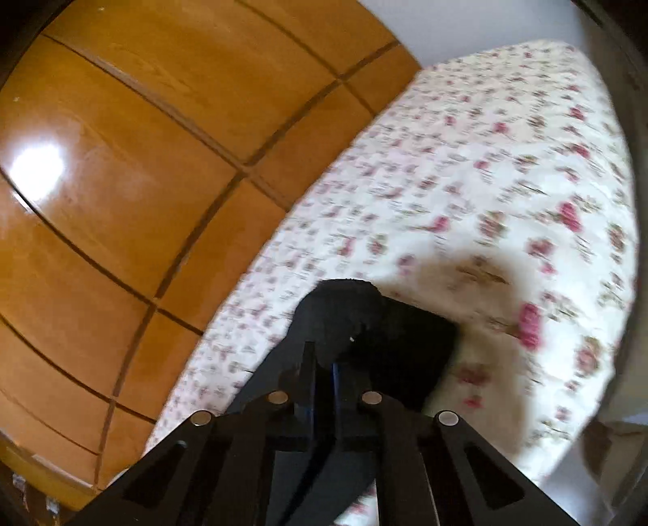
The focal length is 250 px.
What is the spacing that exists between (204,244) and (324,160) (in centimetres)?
37.5

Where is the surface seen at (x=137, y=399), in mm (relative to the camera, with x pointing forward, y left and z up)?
(562, 591, -378)

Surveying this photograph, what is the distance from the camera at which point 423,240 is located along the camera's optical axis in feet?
0.73

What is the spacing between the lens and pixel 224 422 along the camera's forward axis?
2.64 inches

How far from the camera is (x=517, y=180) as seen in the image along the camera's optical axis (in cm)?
16.3

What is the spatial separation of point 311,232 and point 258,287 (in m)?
0.15

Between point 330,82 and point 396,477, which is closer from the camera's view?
point 396,477

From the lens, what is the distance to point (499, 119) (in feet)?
0.73

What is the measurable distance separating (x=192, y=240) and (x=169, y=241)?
0.06 m

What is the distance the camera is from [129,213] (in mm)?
442

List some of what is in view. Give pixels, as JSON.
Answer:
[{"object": "pants", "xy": [364, 323]}]

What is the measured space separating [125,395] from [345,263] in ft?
2.61

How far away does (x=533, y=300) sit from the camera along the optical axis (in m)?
0.11

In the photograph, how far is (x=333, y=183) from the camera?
0.51 m

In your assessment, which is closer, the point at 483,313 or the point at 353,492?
the point at 353,492

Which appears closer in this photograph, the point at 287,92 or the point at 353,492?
the point at 353,492

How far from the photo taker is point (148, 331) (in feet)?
1.78

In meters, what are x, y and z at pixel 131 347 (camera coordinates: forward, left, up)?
(0.527, 0.536, -0.186)
